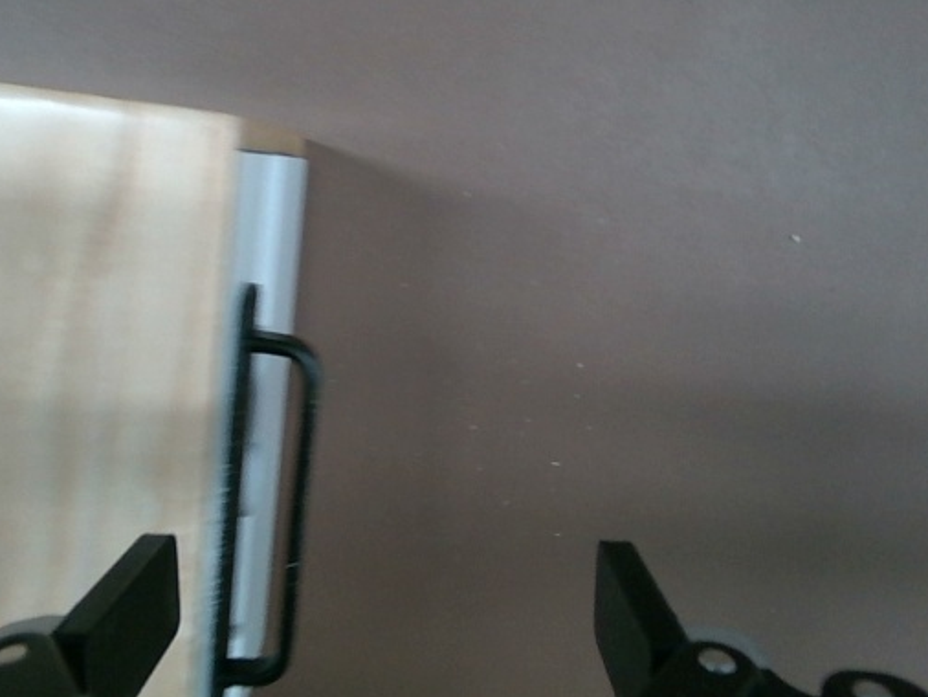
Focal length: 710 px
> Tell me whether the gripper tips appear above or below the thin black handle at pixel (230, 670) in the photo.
Above
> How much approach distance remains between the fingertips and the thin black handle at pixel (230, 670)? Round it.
0.12 meters
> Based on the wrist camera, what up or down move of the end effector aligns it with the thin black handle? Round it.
Down: 0.10 meters
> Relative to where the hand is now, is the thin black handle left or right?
Left
